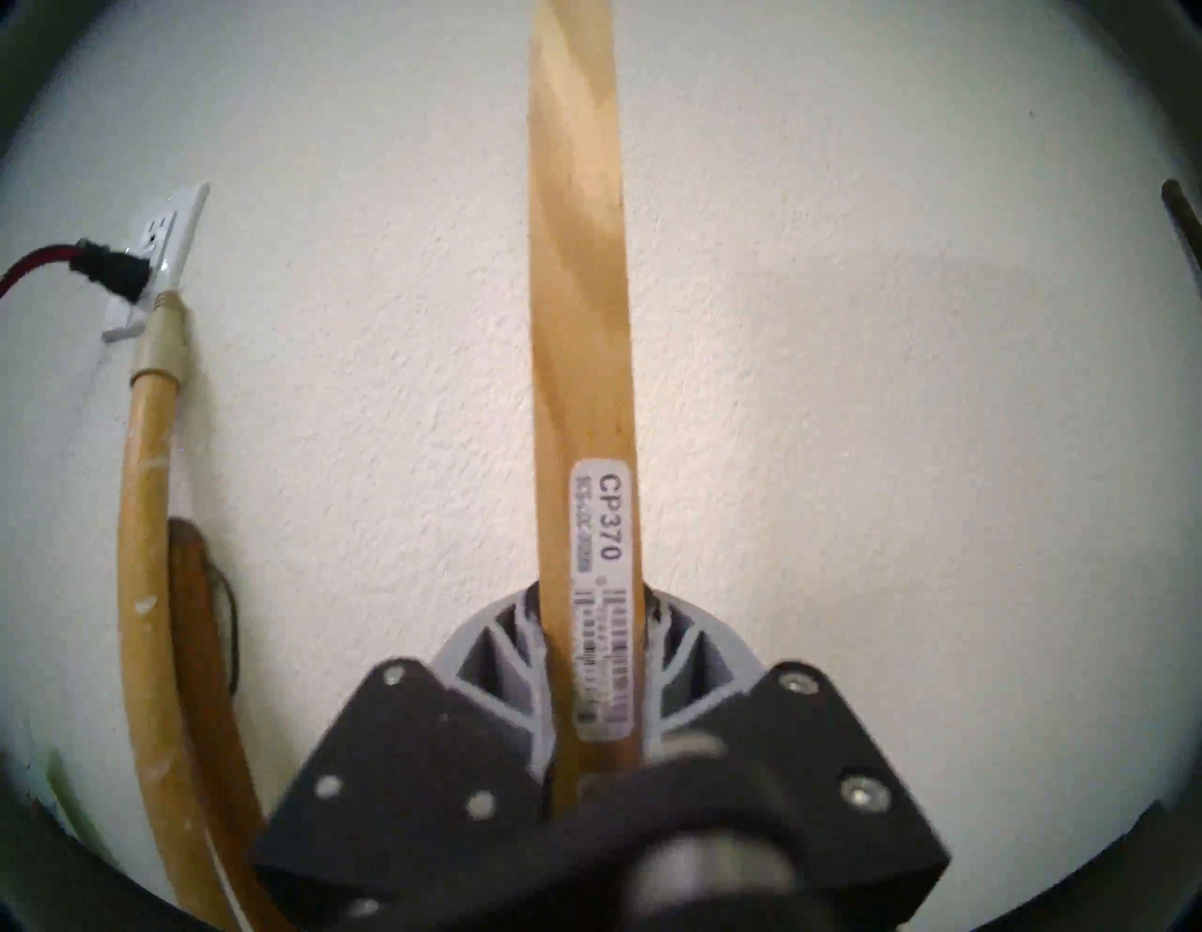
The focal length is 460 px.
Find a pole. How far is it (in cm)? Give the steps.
Position in the image: (575, 293)
Edge pixels: (533, 408), (634, 403)
Apparent size = √((634 - 533)² + (408 - 403)²) = 101 px
Physical size ≈ 1.9 cm
Depth = focal length × physical size / apparent size = 460 × 1.9 / 101 = 8.7 cm
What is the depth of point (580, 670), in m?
0.089
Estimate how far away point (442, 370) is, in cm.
23.5
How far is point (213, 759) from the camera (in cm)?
16.8
